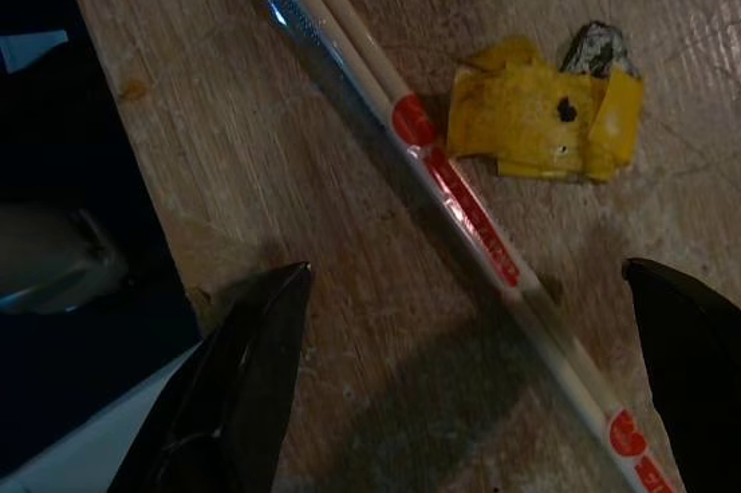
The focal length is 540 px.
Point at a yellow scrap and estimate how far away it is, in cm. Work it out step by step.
Pixel: (543, 119)
Edges: (451, 96), (637, 124)
Apparent size = sqrt((637 - 451)^2 + (124 - 96)^2) = 188 px
Physical size ≈ 4.1 cm
Depth = focal length * physical size / apparent size = 540 * 4.1 / 188 = 11.8 cm
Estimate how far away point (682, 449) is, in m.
0.086
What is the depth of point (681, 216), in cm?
12.3
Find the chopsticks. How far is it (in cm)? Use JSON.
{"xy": [429, 174], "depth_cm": 11.3}
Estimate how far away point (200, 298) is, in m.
0.116
